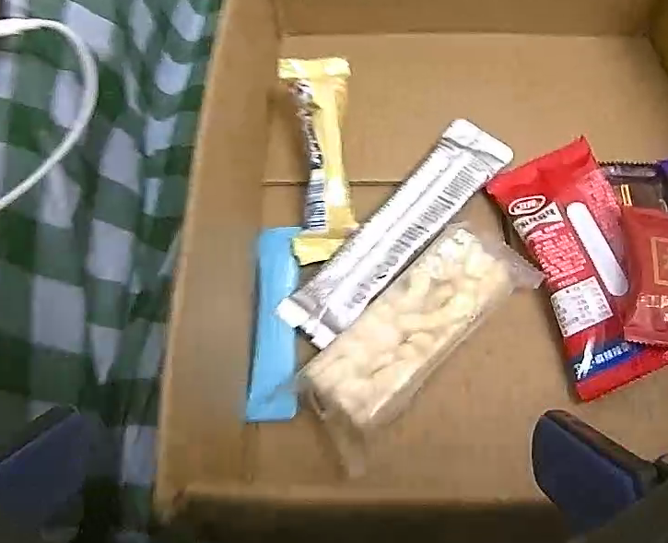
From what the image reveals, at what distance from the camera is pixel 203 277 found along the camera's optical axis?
26.6 centimetres

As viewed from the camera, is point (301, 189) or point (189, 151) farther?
point (189, 151)

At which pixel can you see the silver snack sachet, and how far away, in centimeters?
(396, 233), 35.2 centimeters

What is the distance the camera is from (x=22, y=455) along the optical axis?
0.108 m

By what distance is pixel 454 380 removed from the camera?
323 mm

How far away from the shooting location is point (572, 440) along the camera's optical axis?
0.120 meters

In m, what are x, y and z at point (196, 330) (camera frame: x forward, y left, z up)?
(0.255, 0.052, -0.022)

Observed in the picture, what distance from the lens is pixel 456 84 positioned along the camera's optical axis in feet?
1.392

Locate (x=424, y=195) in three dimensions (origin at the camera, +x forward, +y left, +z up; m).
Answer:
(0.366, -0.049, 0.040)

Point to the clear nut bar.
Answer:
(409,325)

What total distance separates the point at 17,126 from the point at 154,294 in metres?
0.125

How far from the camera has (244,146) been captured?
0.344 metres

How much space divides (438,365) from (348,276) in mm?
62

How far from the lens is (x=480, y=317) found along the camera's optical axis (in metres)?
0.321

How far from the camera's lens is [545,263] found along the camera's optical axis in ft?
1.093

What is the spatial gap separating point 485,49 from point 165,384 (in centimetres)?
32.8

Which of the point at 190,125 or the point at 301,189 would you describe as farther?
the point at 190,125

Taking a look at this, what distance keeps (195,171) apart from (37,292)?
0.100 m

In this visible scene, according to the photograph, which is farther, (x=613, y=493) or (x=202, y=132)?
(x=202, y=132)
